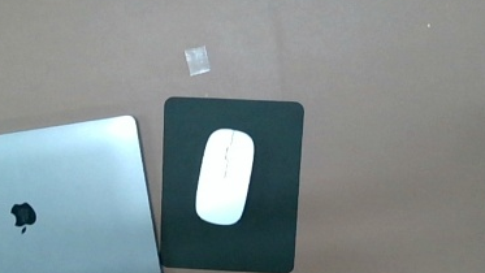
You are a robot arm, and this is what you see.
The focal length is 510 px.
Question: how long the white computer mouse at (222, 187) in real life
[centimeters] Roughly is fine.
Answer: 12 centimetres

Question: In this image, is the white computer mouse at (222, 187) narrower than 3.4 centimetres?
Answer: No

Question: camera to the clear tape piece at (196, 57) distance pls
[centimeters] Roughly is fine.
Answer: 58 centimetres

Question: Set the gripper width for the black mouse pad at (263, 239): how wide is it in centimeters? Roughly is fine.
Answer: 16 centimetres

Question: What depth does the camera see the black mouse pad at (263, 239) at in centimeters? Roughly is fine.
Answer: 61 centimetres

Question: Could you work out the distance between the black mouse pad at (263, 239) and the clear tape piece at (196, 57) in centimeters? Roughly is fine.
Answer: 23 centimetres

